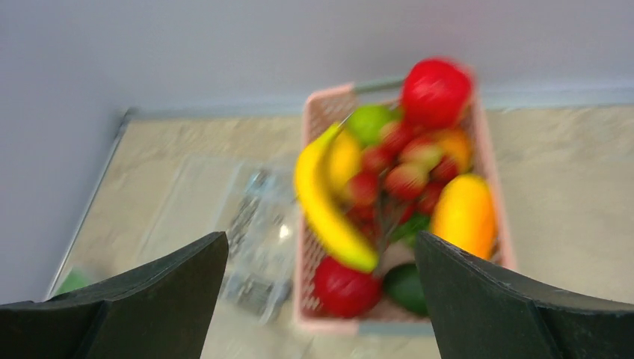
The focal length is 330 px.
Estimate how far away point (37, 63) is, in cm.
57.3
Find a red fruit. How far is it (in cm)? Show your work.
Position in the image: (346, 292)
Edge pixels: (314, 278), (375, 304)
Span in pixels = sqrt((375 - 314)^2 + (304 - 278)^2) = 66 px
Real span ≈ 7.0 cm
Distance = focal length * real span / span in pixels = 330 * 7.0 / 66 = 35.0 cm
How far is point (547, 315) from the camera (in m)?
0.060
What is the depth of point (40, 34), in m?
0.520
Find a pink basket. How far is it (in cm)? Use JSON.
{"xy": [331, 104], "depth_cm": 44.4}
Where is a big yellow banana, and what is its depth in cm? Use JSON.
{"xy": [344, 242], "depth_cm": 32.4}
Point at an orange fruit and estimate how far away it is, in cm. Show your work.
Position in the image: (463, 218)
Edge pixels: (439, 200), (496, 223)
Span in pixels = sqrt((496 - 439)^2 + (223 - 200)^2) = 61 px
Real span ≈ 5.5 cm
Distance = focal length * real span / span in pixels = 330 * 5.5 / 61 = 29.8 cm
